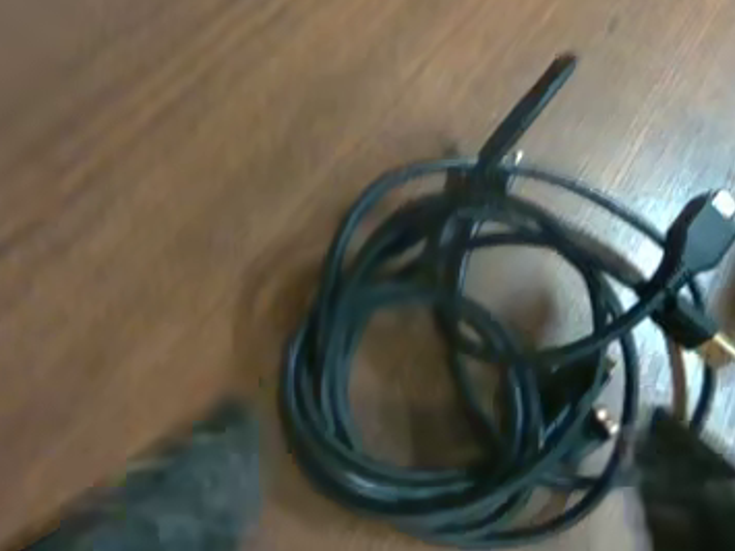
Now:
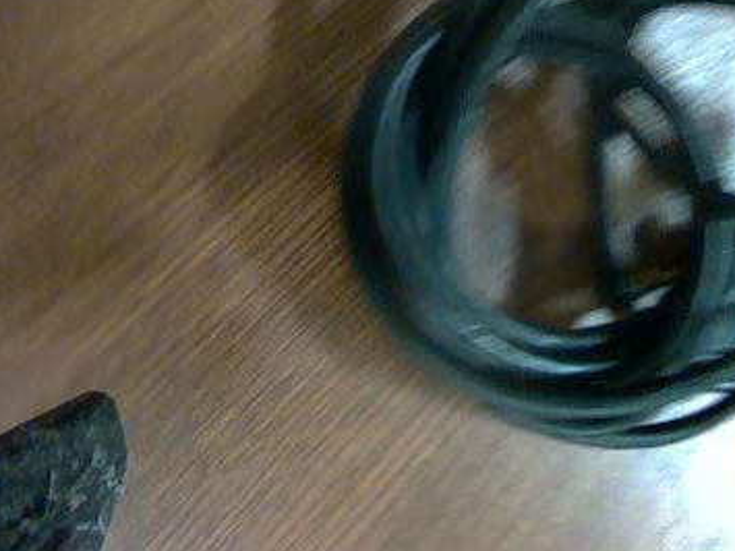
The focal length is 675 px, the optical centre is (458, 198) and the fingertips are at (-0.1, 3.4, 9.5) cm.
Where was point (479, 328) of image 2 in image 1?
[380, 481]
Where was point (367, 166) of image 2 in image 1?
[290, 398]
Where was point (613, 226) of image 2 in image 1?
[478, 398]
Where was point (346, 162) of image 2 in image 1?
[284, 398]
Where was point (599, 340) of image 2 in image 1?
[463, 469]
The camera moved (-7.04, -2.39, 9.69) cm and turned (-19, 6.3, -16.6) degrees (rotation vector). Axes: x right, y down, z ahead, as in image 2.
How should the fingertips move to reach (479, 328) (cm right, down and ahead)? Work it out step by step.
Match in image 1: (380, 481)
Lens distortion: small
Without the rotation = (380, 481) rotated by (19, -6.3, 16.6) degrees = (269, 206)
Disparity in x = 269 - 479 = -210 px
Pixels from centre = 269 - 458 = -189 px
Depth = (focal length * move right - pixels from centre * move ahead) / disparity = (675 * (-7.04) - (-189) * 9.69) / (-210) = (-4752 - (-1831.41)) / (-210) = -2920.59 / (-210) = 13.9 cm
Right of the camera = (x - centre x) * depth / focal length = (479 - 458) * 13.9 / 675 = 0.4 cm
Down from the camera = (y - centre y) * depth / focal length = (328 - 198) * 13.9 / 675 = 2.7 cm
From the fingertips = (right, down, depth) - fingertips = (0.4, 2.7, 13.9) - (-0.1, 3.4, 9.5) = (0.5, -0.7, 4.4) cm
Between the fingers? no
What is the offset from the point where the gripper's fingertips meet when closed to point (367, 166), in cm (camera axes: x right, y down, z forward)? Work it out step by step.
Match in image 1: (290, 398)
Lens distortion: small
Without the rotation = (290, 398) rotated by (19, -6.3, 16.6) degrees = (196, 107)
Disparity in x = 196 - 367 = -171 px
Pixels from centre = 196 - 458 = -262 px
Depth = (focal length * move right - pixels from centre * move ahead) / disparity = (675 * (-7.04) - (-262) * 9.69) / (-171) = (-4752 - (-2538.78)) / (-171) = -2213.22 / (-171) = 12.9 cm
Right of the camera = (x - centre x) * depth / focal length = (367 - 458) * 12.9 / 675 = -1.7 cm
Down from the camera = (y - centre y) * depth / focal length = (166 - 198) * 12.9 / 675 = -0.6 cm
From the fingertips = (right, down, depth) - fingertips = (-1.7, -0.6, 12.9) - (-0.1, 3.4, 9.5) = (-1.6, -4.0, 3.4) cm
Between the fingers? no
